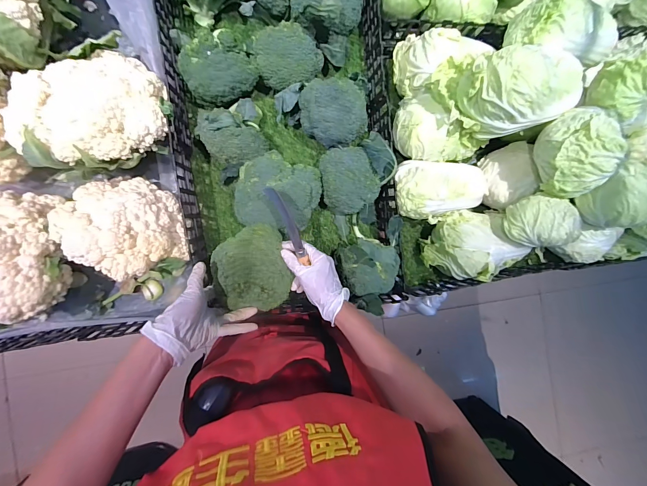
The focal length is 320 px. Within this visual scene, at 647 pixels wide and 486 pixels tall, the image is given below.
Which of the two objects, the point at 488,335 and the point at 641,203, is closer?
the point at 641,203

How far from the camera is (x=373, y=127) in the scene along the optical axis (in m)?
0.654

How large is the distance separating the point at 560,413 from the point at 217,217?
194.5 cm

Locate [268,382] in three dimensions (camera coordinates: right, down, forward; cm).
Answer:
(-7.2, 18.3, 42.0)

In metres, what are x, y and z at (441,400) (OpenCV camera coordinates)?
(0.146, 0.195, 0.396)

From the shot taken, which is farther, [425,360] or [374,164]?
[425,360]

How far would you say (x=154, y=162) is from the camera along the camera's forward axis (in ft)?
1.967

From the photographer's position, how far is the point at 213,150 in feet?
1.792

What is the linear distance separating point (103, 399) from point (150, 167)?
16.04 inches

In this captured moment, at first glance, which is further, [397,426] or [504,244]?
[504,244]

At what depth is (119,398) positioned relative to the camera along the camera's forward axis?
14.23 inches

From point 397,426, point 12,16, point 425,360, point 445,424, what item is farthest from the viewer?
point 425,360

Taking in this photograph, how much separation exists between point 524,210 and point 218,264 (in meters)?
0.512

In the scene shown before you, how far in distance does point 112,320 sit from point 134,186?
11.20 inches

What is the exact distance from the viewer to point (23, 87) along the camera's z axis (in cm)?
46.8

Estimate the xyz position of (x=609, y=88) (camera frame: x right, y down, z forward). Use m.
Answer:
(0.467, -0.252, 0.523)

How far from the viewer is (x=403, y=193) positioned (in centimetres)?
57.7

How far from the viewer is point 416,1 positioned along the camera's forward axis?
1.956ft

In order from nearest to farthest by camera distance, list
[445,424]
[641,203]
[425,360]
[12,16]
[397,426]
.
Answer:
[397,426], [445,424], [12,16], [641,203], [425,360]

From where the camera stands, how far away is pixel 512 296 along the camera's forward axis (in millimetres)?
1559

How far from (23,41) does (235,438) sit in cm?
60.6

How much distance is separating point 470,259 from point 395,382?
0.277m

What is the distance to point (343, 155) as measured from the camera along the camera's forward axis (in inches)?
22.34
